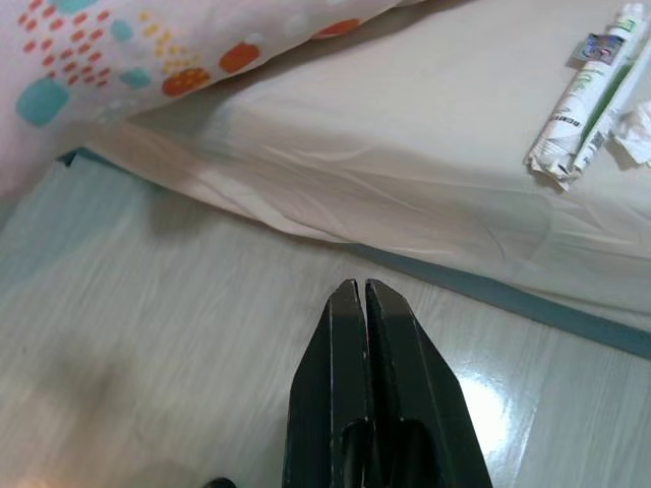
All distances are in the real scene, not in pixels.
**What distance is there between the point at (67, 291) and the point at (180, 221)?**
28.2 centimeters.

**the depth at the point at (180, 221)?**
83.7 centimeters.

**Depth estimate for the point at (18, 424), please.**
76.5 centimeters.

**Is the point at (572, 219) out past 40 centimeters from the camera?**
Nope.

